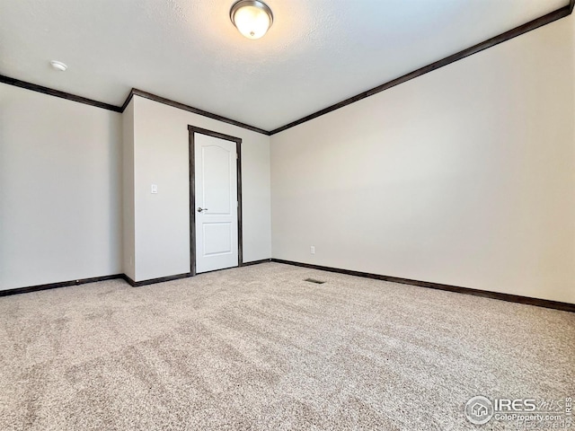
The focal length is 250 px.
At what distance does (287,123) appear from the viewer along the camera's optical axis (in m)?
4.43

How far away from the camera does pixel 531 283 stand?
2.20 metres

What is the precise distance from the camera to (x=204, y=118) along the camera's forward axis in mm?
3854

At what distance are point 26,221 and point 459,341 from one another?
4429mm

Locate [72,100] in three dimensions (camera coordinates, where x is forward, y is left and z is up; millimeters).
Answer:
(3209, 2785, 1494)

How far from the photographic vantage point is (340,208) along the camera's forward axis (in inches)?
145

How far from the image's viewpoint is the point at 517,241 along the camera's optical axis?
7.42 ft

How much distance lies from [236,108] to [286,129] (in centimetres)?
106

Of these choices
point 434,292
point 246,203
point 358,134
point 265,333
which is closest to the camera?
point 265,333

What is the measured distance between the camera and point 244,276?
3521 mm

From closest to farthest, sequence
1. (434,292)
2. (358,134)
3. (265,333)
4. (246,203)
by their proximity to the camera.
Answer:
1. (265,333)
2. (434,292)
3. (358,134)
4. (246,203)

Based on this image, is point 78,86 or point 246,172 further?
point 246,172

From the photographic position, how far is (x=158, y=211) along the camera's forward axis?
331cm

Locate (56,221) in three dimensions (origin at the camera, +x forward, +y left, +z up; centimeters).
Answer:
(309, 288, -7)

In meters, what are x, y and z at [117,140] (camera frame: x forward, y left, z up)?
(3.57, 2.45, 1.08)

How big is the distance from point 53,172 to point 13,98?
2.92ft

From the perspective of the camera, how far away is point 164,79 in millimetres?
2949

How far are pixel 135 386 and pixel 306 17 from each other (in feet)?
9.10

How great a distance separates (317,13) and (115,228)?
3618 mm

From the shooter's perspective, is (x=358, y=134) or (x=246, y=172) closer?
(x=358, y=134)

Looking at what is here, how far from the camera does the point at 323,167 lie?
12.8 feet

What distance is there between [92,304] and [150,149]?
6.35 feet

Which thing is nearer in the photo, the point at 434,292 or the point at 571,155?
the point at 571,155
